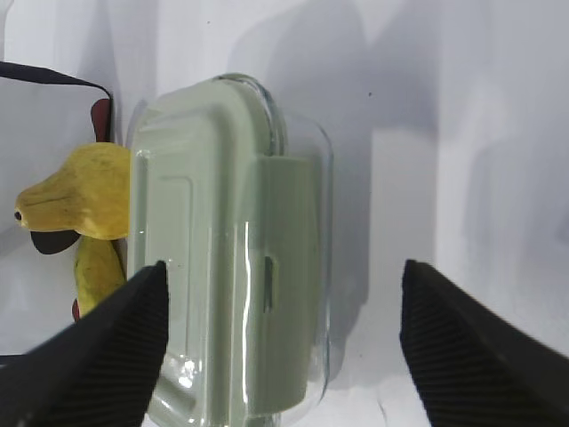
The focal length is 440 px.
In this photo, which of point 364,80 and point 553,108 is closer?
point 553,108

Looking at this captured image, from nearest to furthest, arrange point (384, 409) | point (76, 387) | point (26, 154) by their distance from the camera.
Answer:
point (76, 387) < point (384, 409) < point (26, 154)

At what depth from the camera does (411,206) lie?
0.169m

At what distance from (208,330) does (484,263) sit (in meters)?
0.097

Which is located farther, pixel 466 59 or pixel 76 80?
pixel 76 80

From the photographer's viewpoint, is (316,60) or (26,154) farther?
(26,154)

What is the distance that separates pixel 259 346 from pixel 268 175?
57 mm

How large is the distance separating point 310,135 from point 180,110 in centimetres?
6.2

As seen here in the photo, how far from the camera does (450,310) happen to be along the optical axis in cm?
9.1

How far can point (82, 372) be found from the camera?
7.2 centimetres

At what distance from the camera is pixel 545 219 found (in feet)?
0.439

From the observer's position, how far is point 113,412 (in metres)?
0.085

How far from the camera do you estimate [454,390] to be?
0.088 m

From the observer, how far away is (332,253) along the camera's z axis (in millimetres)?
200

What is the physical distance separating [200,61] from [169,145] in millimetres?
129

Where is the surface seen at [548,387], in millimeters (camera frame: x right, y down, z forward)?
(39, 28, 65)

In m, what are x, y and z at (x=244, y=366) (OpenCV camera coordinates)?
(-0.014, 0.057, 0.147)

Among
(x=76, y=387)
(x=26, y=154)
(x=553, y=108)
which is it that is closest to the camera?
(x=76, y=387)

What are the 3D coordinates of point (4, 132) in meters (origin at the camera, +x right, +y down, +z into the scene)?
(-0.225, -0.052, 0.351)

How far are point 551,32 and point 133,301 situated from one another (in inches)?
5.54

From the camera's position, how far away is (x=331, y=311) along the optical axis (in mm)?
200

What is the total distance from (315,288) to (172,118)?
3.58 inches

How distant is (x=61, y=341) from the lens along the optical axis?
8.0 centimetres
